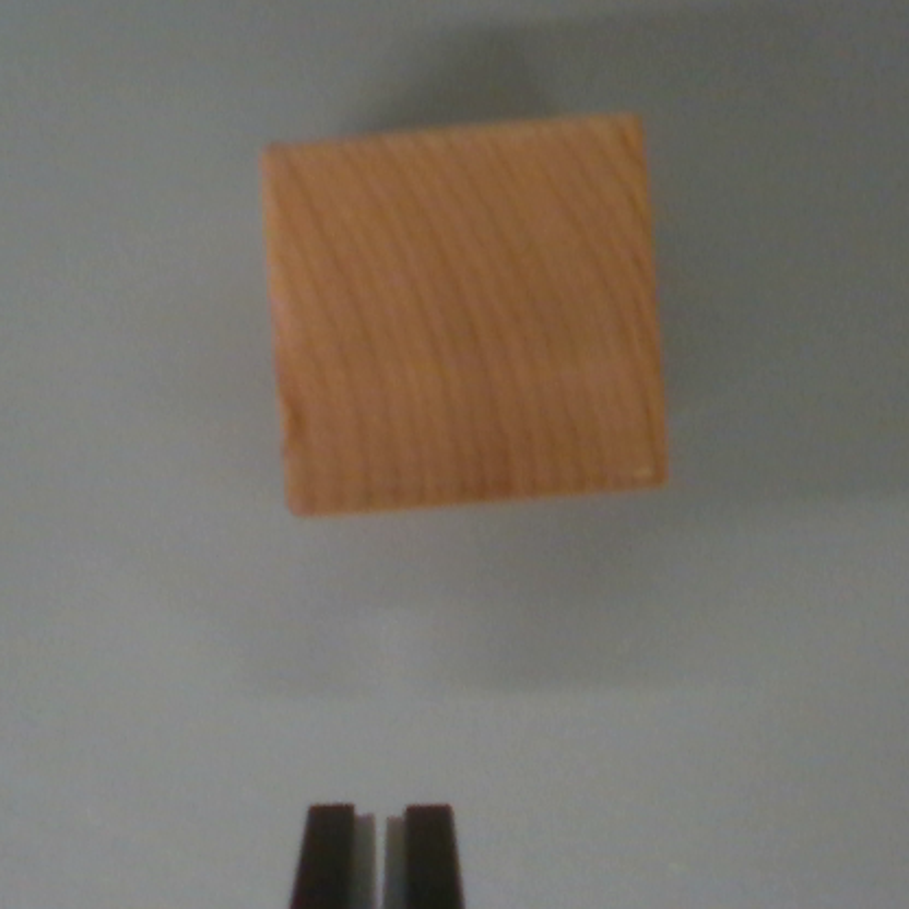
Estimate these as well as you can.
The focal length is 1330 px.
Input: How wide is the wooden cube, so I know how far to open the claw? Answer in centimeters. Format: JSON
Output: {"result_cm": 4.4}
